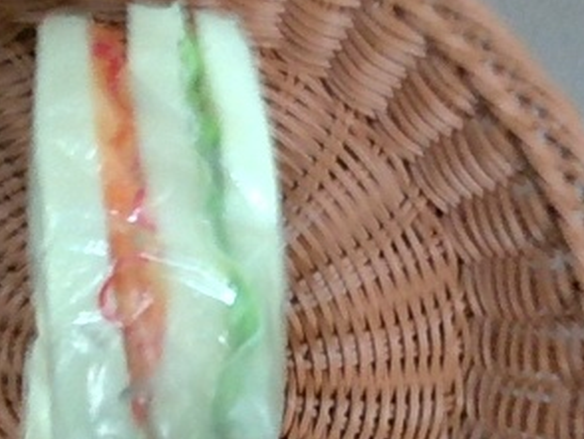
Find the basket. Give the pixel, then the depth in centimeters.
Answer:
(473, 259), 23.9 centimeters

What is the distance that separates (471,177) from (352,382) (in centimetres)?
7.6

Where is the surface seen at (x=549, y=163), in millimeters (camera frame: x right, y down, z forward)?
(66, -14, 198)

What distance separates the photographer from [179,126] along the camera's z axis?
0.142 m

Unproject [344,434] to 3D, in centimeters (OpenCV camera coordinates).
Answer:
(1.7, 7.0, 25.0)

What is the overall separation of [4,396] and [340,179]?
12.9 cm

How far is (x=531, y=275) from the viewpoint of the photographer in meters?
0.220

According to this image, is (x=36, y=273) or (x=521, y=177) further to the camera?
(x=521, y=177)

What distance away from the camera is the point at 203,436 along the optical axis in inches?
4.73

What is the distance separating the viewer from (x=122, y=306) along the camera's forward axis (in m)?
0.124

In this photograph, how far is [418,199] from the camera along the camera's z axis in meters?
0.241

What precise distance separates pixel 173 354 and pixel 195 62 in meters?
0.060

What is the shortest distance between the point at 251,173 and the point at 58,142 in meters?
0.035

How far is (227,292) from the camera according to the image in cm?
13.0

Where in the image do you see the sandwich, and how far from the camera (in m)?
[161,338], 0.123 m

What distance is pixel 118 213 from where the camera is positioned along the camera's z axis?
131mm

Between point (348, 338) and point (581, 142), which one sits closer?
point (581, 142)

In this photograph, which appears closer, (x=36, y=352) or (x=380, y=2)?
(x=36, y=352)

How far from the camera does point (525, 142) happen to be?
0.197 metres
